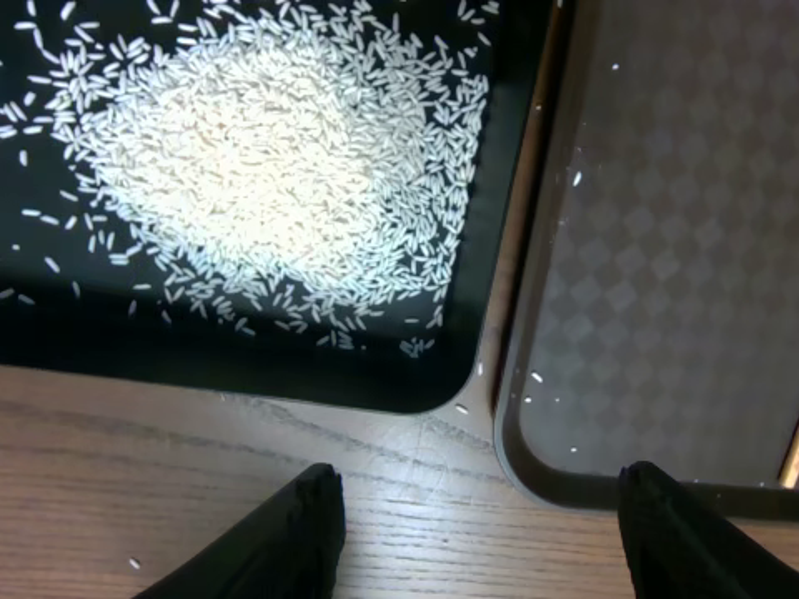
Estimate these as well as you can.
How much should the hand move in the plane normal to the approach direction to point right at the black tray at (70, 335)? left: 0.159 metres, then down: 0.033 metres
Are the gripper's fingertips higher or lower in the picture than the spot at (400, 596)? higher
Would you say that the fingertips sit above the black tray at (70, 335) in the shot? no
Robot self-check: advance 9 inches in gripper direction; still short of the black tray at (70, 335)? no
